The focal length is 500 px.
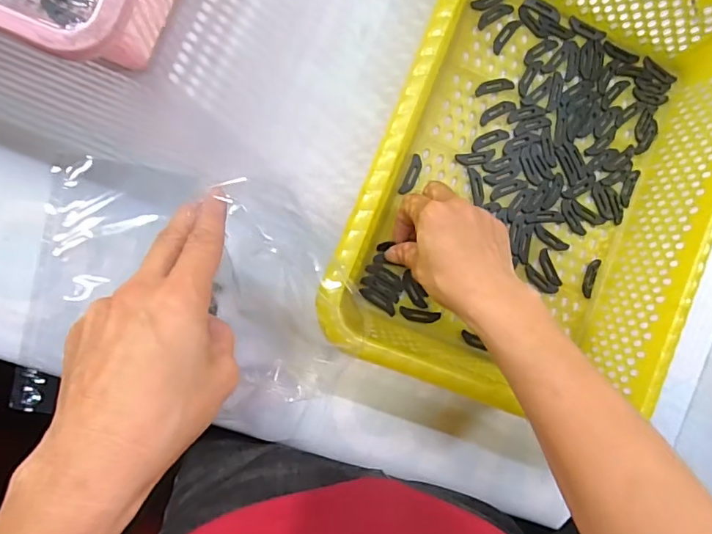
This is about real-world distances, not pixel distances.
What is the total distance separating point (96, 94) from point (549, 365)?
15.47 inches

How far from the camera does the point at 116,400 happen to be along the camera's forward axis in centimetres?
21.0

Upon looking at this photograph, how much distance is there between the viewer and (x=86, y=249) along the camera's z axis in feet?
1.36

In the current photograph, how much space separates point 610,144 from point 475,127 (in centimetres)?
12.6

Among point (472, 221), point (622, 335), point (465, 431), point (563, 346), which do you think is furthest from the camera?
point (465, 431)

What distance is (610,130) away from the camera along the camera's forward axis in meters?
0.43

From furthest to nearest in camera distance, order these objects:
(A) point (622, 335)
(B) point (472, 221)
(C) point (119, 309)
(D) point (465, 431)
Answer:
(D) point (465, 431)
(A) point (622, 335)
(B) point (472, 221)
(C) point (119, 309)

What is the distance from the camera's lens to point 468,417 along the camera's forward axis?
42.9cm

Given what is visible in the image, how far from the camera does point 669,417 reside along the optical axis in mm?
452

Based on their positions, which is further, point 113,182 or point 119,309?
point 113,182

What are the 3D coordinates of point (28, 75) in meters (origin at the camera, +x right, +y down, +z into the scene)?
(-0.250, -0.147, 0.415)

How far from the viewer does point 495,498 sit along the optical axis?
0.43m

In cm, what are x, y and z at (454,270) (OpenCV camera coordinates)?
(6.5, 0.2, 32.4)

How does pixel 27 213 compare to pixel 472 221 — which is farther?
pixel 27 213

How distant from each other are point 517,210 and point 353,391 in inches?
8.25

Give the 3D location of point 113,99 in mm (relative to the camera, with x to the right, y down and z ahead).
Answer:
(-189, -132, 417)

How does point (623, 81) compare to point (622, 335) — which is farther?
point (623, 81)

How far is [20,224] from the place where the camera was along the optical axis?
0.41 meters

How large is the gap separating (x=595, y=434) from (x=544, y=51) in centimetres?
33.1

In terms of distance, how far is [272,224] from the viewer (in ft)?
1.36

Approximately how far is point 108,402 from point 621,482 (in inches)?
9.58

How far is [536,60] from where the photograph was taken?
43.2 centimetres

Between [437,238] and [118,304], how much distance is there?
195 mm
